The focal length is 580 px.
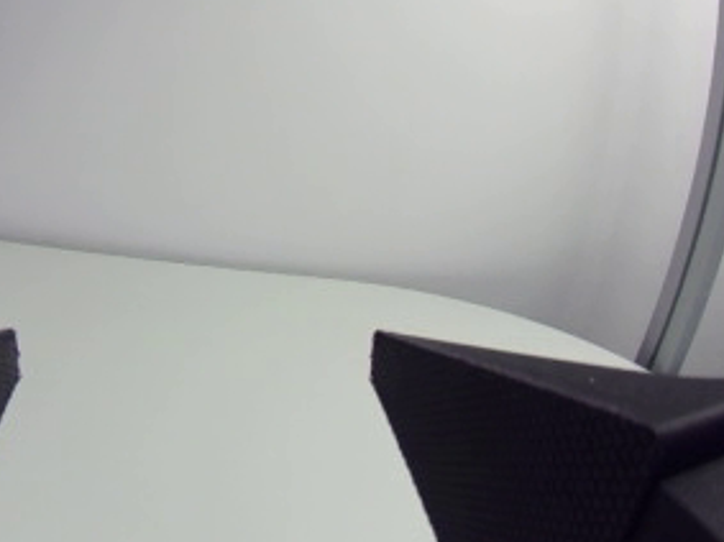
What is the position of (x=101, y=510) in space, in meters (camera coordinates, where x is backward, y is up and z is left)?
(-0.312, -0.153, 0.149)

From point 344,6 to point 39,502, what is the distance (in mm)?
664

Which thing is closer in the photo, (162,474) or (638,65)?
(162,474)

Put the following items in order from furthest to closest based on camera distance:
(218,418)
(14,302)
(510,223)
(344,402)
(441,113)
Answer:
(510,223) → (441,113) → (14,302) → (344,402) → (218,418)

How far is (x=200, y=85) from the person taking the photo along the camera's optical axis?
2.328 feet

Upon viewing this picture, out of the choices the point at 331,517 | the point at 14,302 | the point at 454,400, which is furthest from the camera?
the point at 14,302

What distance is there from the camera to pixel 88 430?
37.7 cm

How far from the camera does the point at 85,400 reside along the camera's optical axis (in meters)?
0.410

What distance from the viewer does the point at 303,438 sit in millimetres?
422

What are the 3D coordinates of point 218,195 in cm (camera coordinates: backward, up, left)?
(-77.8, 10.3, 19.6)

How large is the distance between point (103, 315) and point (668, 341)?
27.09 inches

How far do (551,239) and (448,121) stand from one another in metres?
0.277

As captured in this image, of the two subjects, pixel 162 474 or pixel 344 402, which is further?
pixel 344 402

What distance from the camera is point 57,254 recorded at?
65.5 centimetres

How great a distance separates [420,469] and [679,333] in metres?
0.726

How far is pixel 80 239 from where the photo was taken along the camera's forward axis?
752 millimetres

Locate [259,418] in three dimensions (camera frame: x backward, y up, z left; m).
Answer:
(-0.438, -0.115, 0.075)

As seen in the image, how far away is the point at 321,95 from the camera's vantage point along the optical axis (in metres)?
0.753

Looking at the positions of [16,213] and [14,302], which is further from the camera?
[16,213]

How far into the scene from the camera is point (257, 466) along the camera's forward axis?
0.384 metres

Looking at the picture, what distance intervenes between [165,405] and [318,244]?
17.57 inches

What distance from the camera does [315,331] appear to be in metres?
0.583

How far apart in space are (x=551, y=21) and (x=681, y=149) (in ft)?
1.210
